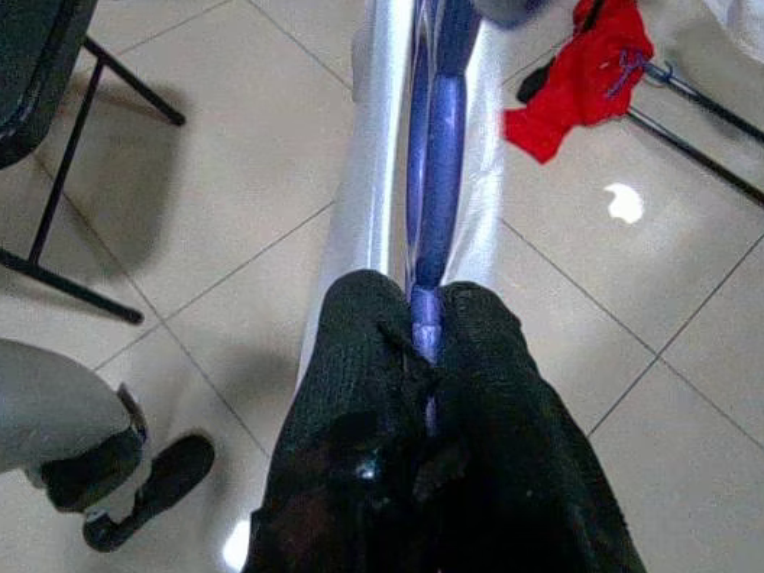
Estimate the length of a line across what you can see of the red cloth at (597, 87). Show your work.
Real size ≈ 15.6 cm
Opposite edges: (555, 59), (627, 107)
Size in pixels = sqrt((627 - 555)^2 + (107 - 59)^2) = 87 px
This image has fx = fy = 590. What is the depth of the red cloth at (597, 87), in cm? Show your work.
Depth = focal length * real size / size in pixels = 590 * 15.6 / 87 = 105.8 cm
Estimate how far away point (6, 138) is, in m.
0.611
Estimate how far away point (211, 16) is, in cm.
119.8
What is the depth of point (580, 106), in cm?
105.9
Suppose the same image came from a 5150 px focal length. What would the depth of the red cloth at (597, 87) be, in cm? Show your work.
Depth = focal length * real size / size in pixels = 5150 * 15.6 / 87 = 923.4 cm
